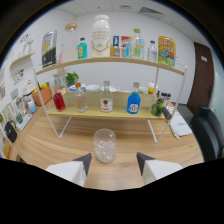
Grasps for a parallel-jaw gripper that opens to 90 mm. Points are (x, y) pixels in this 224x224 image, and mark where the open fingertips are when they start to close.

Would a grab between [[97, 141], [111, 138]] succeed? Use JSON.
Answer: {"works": false, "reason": "too_narrow"}

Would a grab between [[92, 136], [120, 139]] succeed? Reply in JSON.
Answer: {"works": true}

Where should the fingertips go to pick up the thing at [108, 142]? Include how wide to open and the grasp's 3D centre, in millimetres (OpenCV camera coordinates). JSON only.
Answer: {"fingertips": [[90, 143], [118, 141]], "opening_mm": 84, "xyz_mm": [-22, 90, 249]}

